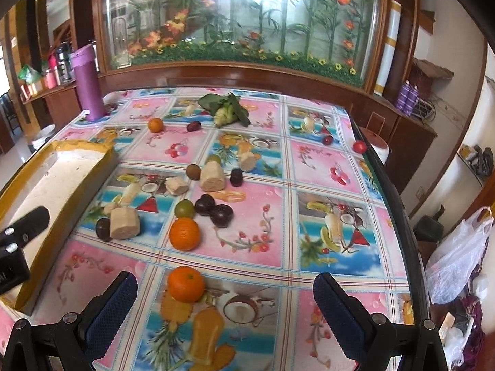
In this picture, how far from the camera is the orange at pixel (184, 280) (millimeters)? About 179 mm
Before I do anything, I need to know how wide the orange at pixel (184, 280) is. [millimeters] About 35 mm
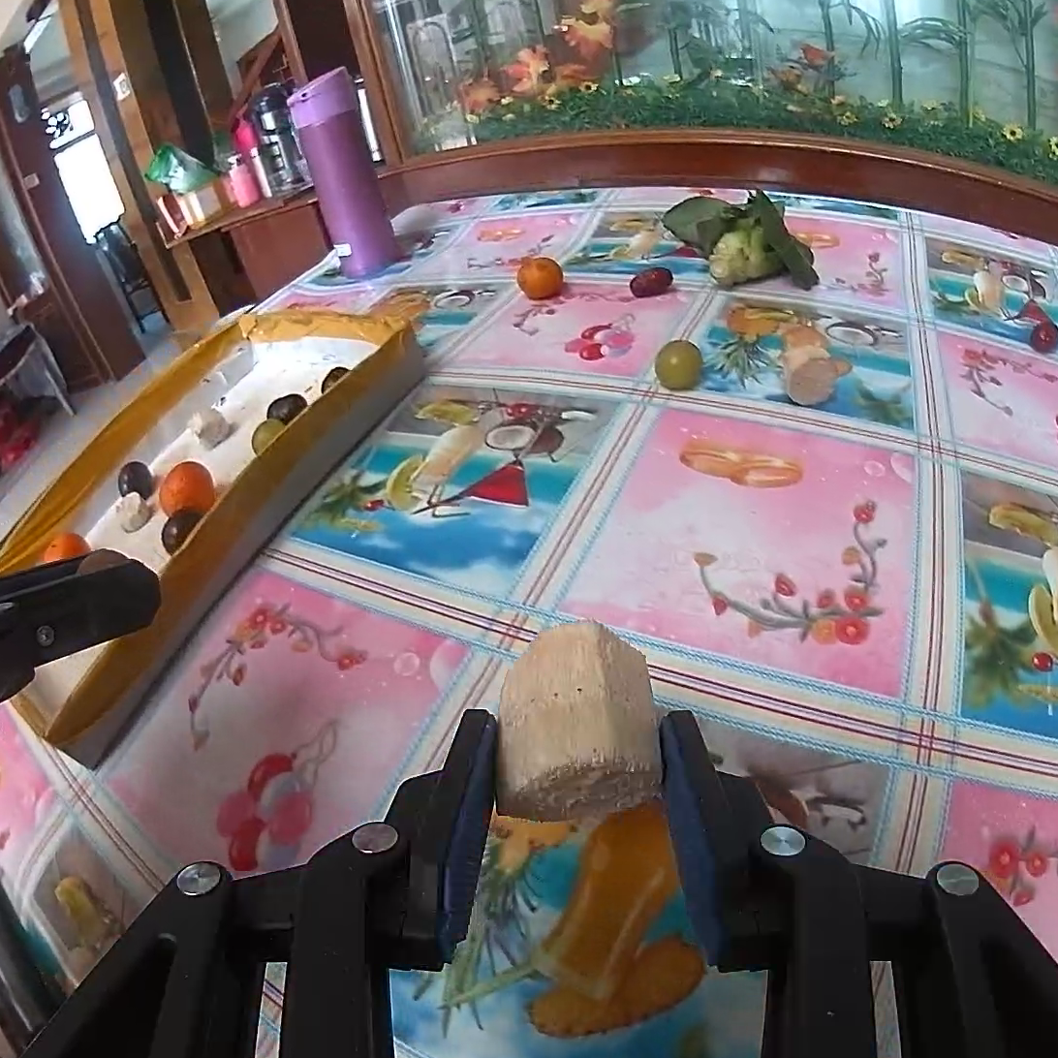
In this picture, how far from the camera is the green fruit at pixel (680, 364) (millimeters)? About 279 mm
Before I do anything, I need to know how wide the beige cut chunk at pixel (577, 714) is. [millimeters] About 31 mm
